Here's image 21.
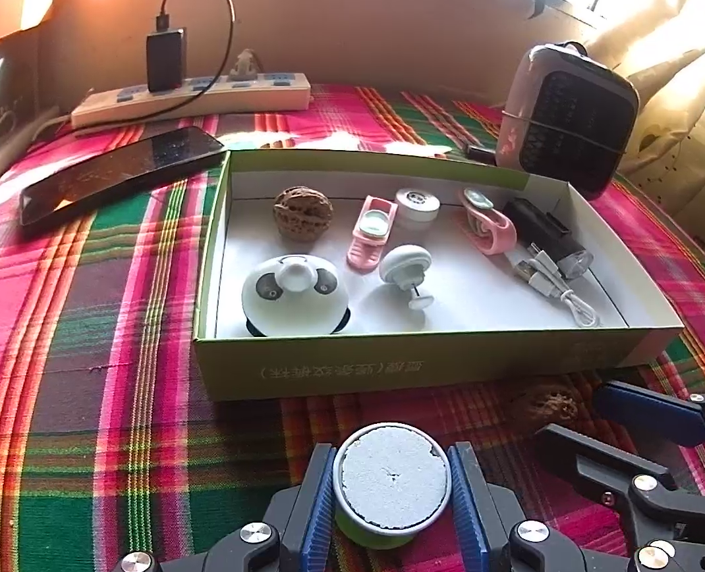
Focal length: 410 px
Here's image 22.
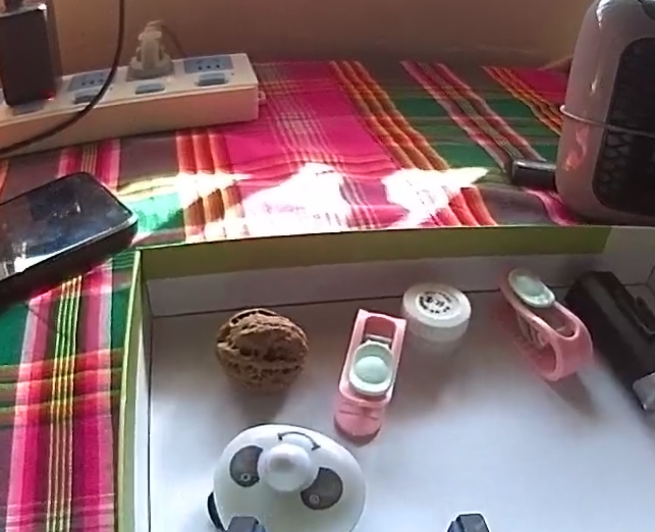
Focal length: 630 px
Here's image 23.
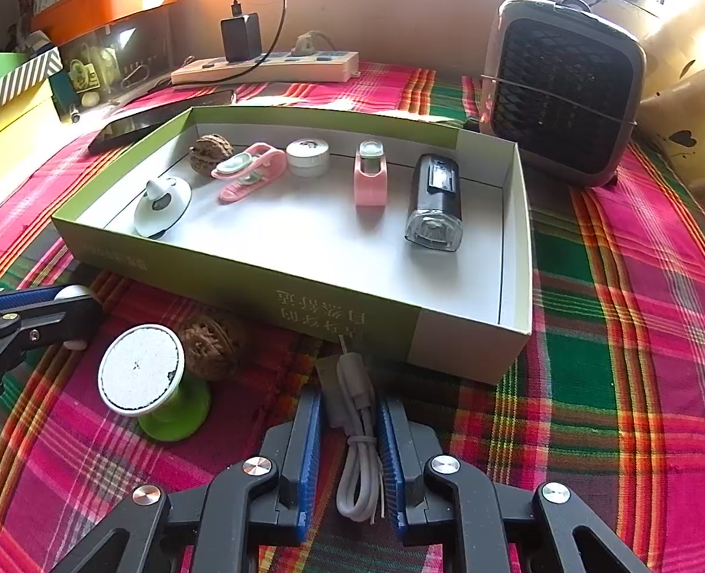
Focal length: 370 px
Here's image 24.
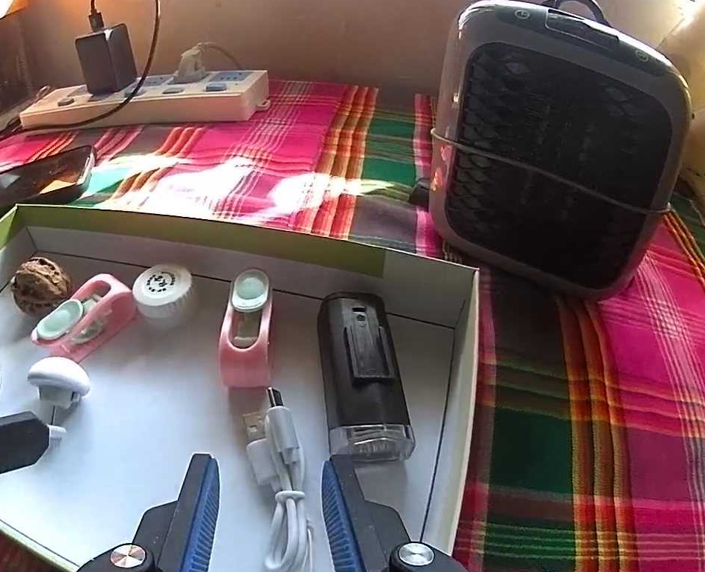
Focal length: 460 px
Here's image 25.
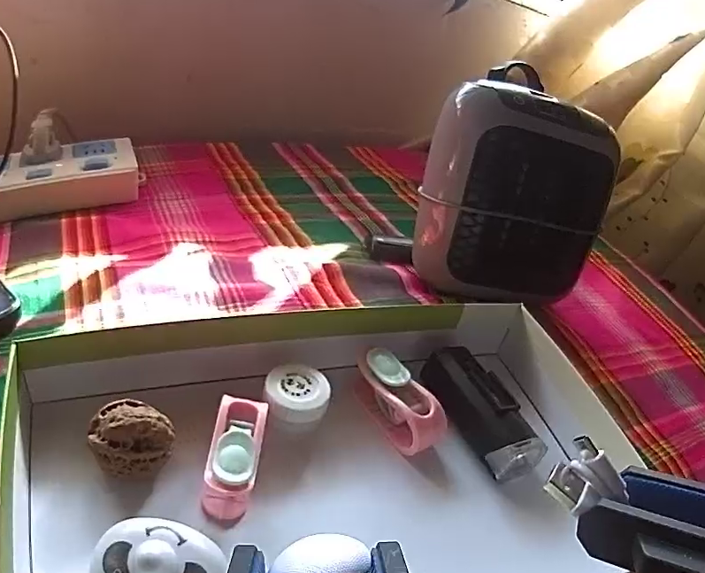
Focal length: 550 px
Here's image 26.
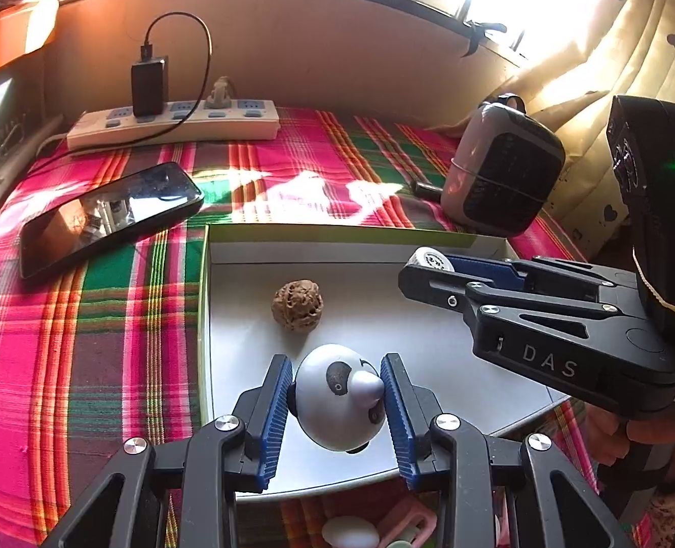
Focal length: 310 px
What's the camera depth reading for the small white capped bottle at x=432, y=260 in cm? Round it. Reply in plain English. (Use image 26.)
Depth: 17 cm.
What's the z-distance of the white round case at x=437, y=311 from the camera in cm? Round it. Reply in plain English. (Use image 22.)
It's roughly 23 cm from the lens.
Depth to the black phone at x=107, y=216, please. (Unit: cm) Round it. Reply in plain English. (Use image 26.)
Estimated at 19 cm.
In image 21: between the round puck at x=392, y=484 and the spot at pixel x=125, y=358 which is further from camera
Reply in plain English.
The spot at pixel x=125, y=358, by depth.
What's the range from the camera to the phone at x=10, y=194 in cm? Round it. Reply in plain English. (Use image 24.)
Looks like 26 cm.
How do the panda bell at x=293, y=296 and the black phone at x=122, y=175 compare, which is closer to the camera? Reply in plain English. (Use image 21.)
The panda bell, it seems.
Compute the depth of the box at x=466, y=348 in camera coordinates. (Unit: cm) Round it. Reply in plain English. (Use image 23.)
It's 12 cm away.
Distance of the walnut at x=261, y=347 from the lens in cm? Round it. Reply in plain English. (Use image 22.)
Roughly 21 cm from the viewpoint.
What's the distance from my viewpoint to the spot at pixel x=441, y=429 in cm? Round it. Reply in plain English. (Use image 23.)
I'd say 12 cm.
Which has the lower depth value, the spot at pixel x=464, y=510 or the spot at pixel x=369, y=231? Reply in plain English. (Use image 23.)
The nearer one is the spot at pixel x=464, y=510.
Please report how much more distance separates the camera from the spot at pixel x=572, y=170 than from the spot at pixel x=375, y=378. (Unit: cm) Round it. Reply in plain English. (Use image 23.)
It's 9 cm farther away.
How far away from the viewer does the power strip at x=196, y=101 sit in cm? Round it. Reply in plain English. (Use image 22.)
39 cm.
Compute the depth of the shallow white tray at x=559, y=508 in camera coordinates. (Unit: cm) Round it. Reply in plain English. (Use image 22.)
19 cm.
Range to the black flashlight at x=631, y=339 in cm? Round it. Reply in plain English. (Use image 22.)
Its depth is about 23 cm.
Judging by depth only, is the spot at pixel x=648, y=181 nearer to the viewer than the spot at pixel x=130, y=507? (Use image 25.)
No.
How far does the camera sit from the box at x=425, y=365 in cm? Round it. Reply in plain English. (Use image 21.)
Roughly 15 cm from the viewpoint.
